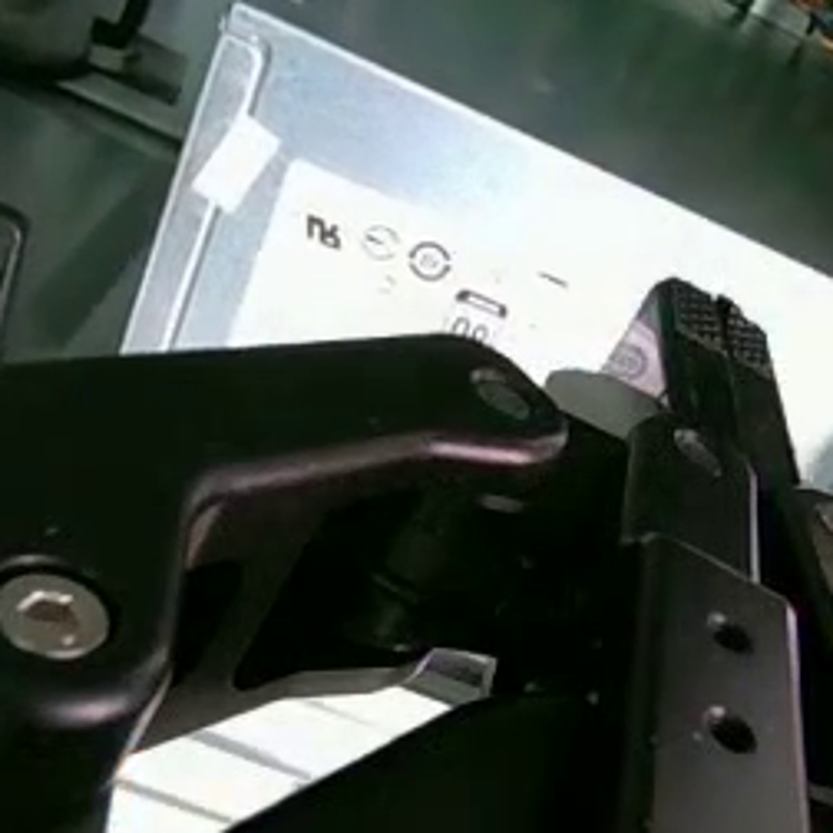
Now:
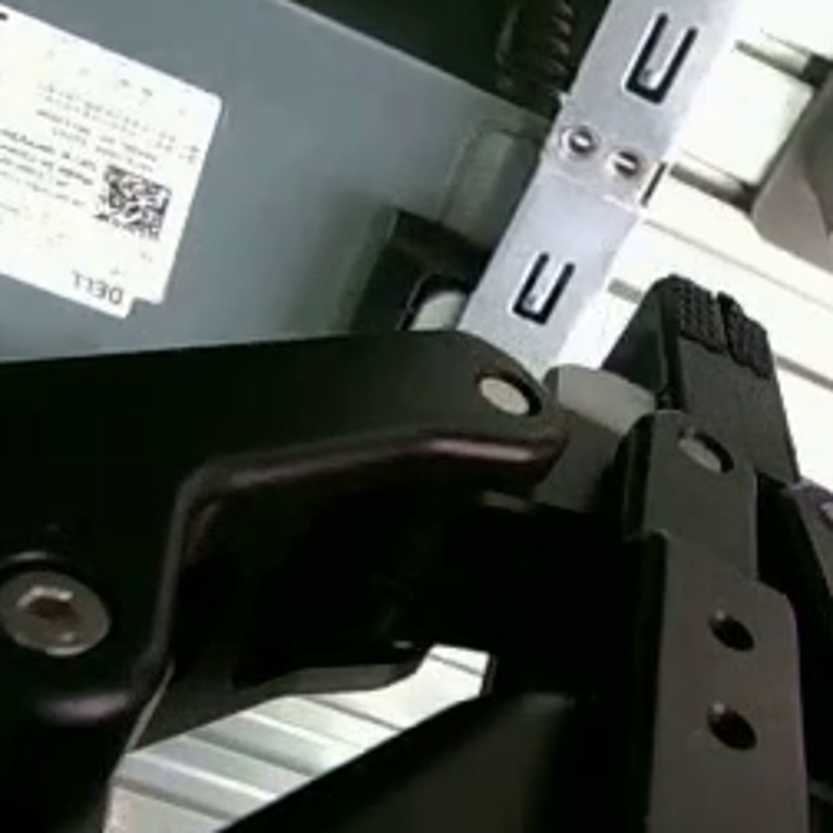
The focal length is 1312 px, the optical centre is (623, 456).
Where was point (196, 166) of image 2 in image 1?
hidden
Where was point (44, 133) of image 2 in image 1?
hidden
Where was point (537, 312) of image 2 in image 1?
out of view
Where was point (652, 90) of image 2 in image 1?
out of view
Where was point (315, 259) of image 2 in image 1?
hidden
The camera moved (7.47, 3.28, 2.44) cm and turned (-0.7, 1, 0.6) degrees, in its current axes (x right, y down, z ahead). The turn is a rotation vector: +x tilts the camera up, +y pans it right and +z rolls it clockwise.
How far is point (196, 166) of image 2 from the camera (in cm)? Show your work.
Same point in image 1: hidden, so can't triangulate
Estimated depth: about 19.7 cm
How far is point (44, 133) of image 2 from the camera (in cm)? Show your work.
Same point in image 1: hidden, so can't triangulate
Estimated depth: about 19.5 cm
